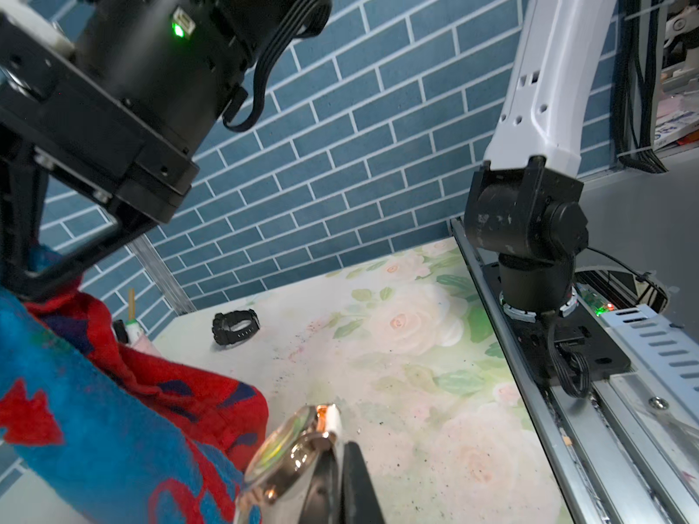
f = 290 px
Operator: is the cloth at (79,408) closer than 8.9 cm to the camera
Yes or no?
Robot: no
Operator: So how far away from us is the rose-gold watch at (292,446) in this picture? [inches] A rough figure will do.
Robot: 3 in
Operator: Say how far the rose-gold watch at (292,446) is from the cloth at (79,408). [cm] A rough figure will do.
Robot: 13 cm
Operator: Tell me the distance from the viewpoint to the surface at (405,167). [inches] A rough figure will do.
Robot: 23 in
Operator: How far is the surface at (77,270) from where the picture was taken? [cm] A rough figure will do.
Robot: 13 cm
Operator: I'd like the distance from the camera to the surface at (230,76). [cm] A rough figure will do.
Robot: 13 cm
